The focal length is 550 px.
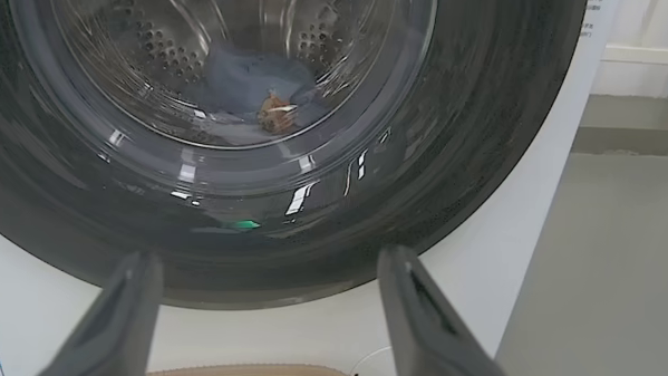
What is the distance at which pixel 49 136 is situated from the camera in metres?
0.377

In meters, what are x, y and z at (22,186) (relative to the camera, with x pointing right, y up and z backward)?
(-0.224, 0.000, -0.373)

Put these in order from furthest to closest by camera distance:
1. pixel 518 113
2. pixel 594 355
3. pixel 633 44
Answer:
pixel 633 44 > pixel 594 355 > pixel 518 113

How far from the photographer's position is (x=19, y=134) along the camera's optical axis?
364 mm

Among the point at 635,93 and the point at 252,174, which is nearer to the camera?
the point at 252,174

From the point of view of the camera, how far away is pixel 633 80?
1.491 meters

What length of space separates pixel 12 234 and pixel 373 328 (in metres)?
0.333

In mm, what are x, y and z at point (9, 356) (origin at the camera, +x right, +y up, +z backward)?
(-302, -158, -483)

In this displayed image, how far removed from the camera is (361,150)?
1.436 feet

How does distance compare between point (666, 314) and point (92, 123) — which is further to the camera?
point (666, 314)

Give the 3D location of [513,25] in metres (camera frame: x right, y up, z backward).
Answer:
(0.119, 0.108, -0.367)

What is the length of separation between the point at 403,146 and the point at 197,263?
183 mm

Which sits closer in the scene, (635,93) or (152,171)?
(152,171)

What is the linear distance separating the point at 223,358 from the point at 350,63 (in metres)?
0.309

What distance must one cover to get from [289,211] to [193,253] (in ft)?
0.269

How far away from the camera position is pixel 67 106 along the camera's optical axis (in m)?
0.390

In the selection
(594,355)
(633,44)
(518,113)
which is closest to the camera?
(518,113)

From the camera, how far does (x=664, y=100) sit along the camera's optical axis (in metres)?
1.505

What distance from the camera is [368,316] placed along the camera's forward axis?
20.88 inches

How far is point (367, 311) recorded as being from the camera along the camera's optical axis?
0.528 metres

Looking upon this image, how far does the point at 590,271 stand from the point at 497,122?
63.2 cm

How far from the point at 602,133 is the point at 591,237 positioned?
399 millimetres

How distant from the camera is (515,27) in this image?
0.367 meters
